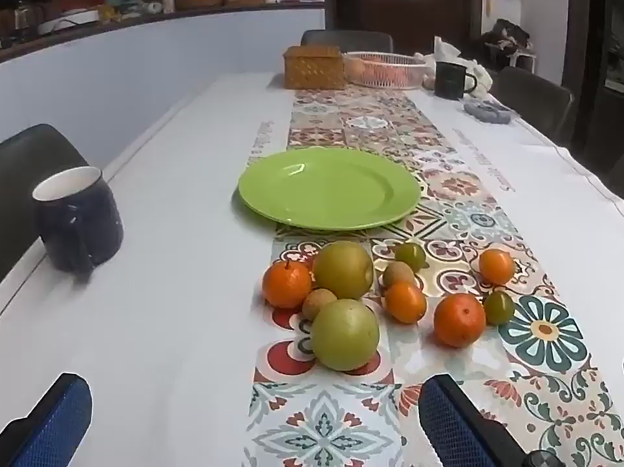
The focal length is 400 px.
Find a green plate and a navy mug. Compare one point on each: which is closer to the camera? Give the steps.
Green plate: at (318, 188), depth ≈ 49.3 cm
Navy mug: at (74, 203), depth ≈ 35.1 cm
Comparison: 35.1 < 49.3
Closer to the camera: navy mug
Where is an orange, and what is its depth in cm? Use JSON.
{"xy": [458, 322], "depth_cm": 26.2}
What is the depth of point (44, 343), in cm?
31.3
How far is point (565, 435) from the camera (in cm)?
19.8
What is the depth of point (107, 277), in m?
0.39
